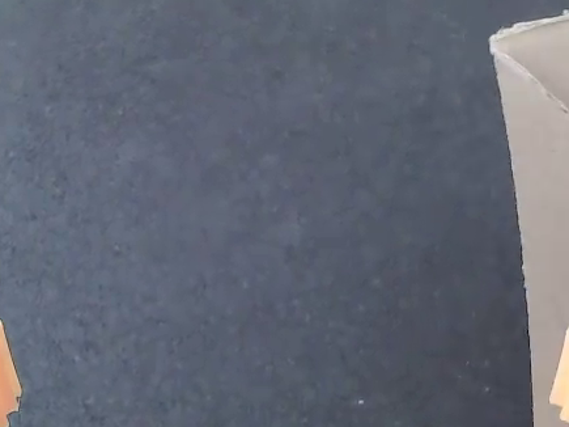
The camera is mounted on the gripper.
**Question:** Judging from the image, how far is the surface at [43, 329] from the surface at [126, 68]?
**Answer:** 138 mm

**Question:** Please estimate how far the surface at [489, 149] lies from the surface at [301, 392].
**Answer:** 141 mm

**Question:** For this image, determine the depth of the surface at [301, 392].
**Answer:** 283 mm

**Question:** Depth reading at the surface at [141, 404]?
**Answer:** 283 mm

